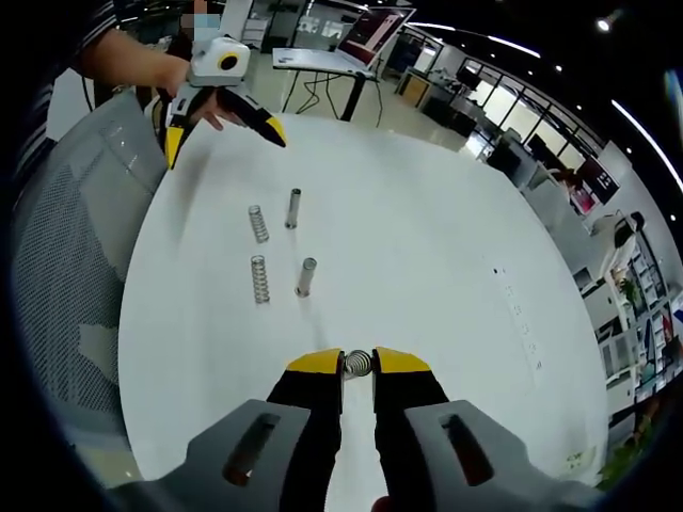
The point at (177, 337) and the point at (379, 222): which one is nearer to the camera?
A. the point at (177, 337)
B. the point at (379, 222)
Answer:
A
The point at (307, 217) and the point at (385, 109): which one is nearer to the camera?
A. the point at (307, 217)
B. the point at (385, 109)
Answer:
A
The point at (378, 268) and the point at (406, 243): which one is nearer to the camera?
A. the point at (406, 243)
B. the point at (378, 268)
Answer:
B
How much distance separates the camera from the point at (268, 208)?
A. 64 millimetres
B. 107 millimetres
C. 294 millimetres
D. 177 millimetres
Answer:
C
